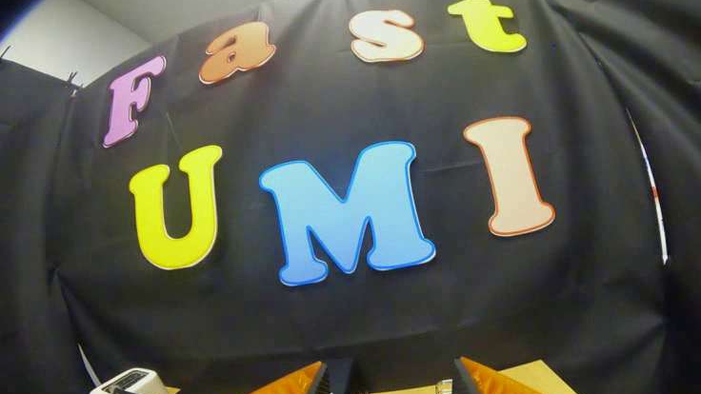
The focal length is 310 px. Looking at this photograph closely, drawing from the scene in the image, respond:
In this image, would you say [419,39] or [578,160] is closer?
[578,160]

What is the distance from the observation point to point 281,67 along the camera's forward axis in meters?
0.759

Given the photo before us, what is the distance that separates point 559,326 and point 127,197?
1239mm

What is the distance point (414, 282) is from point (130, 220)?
789 mm

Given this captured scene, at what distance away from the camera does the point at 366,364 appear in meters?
0.610

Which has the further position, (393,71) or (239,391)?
(393,71)

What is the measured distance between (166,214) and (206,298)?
0.270 meters

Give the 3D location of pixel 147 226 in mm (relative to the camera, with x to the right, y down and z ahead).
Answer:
(-558, 64, 698)

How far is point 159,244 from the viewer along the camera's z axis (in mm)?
690

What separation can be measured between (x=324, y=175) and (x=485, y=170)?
0.370 meters

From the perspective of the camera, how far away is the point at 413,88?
2.358ft

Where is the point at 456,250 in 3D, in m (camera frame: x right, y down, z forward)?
(0.233, 0.131, 0.634)

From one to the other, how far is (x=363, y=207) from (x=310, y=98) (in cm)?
34.2

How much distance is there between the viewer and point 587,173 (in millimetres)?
624

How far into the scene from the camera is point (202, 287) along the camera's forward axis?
0.678 m

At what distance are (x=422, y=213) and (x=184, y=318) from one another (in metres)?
0.682

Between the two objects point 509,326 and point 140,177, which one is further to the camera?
point 140,177

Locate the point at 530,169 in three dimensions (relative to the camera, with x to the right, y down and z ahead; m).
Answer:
(0.428, -0.089, 0.647)

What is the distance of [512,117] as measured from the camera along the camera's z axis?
0.681 metres

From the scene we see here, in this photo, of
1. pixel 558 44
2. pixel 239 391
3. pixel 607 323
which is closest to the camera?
pixel 239 391

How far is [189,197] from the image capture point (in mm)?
711

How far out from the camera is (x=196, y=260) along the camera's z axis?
68.1 cm

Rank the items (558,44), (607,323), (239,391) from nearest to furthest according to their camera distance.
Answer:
1. (239,391)
2. (607,323)
3. (558,44)
